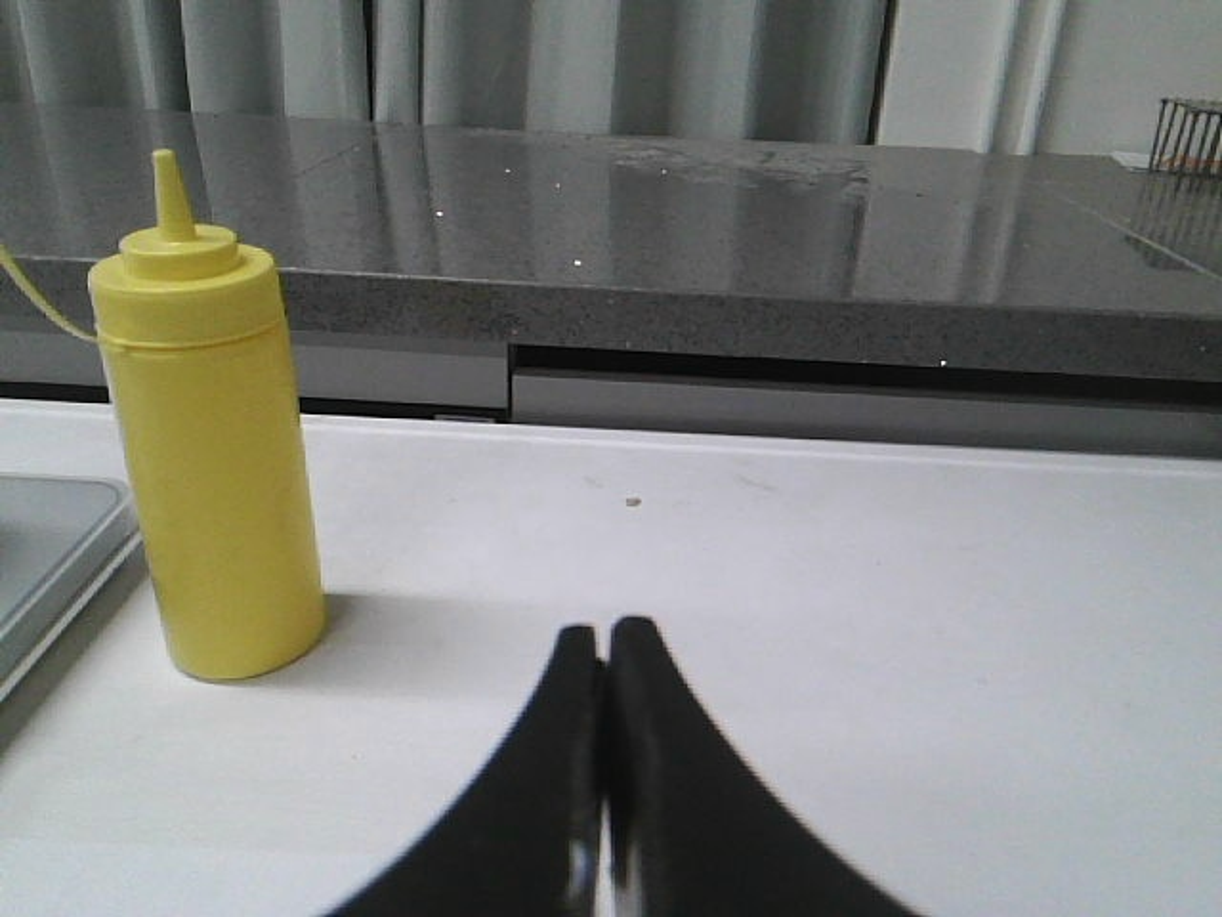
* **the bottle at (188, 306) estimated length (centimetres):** 19.4
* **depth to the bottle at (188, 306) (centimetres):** 30.3
